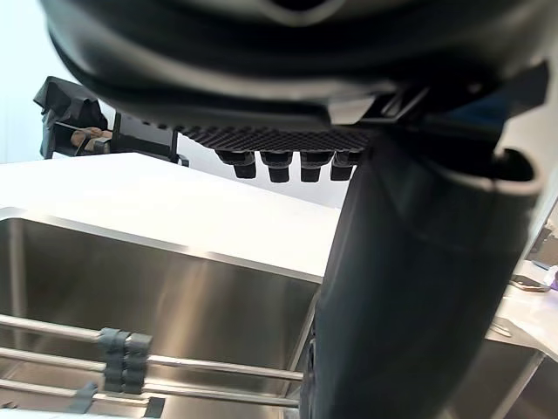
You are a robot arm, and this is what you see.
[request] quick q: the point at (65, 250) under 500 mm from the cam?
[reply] Yes
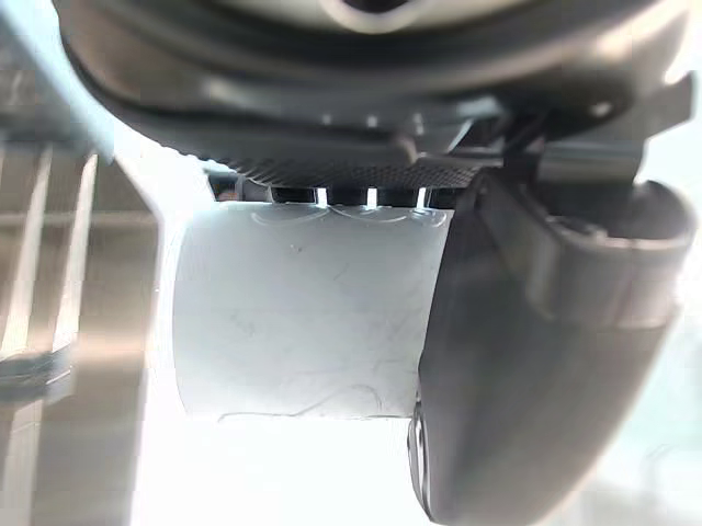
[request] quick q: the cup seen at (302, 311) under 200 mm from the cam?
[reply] Yes
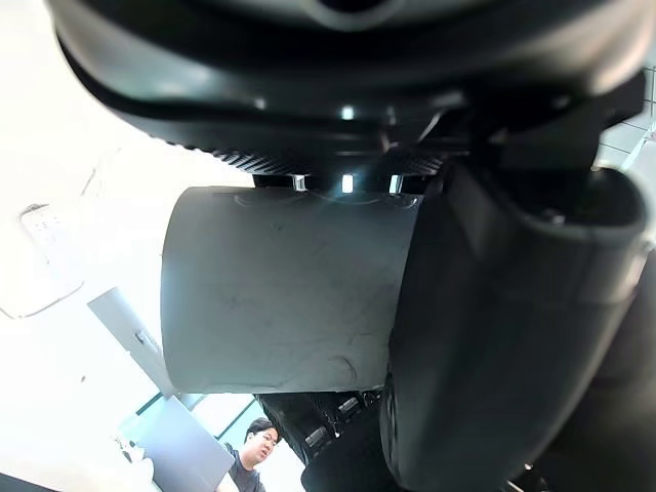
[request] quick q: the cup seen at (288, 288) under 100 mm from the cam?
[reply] Yes
